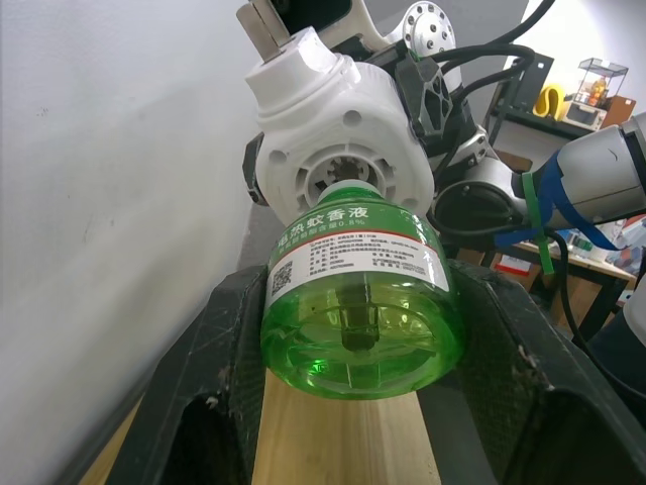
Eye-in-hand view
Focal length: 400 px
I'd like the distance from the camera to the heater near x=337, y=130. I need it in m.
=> Approx. 0.116m.
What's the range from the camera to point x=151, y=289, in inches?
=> Approx. 14.4in.
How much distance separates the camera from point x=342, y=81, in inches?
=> Approx. 4.5in.
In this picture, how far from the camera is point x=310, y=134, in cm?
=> Approx. 11.7cm.
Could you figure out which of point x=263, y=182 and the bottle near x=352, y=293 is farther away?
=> Point x=263, y=182.
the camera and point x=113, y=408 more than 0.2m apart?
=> Yes.
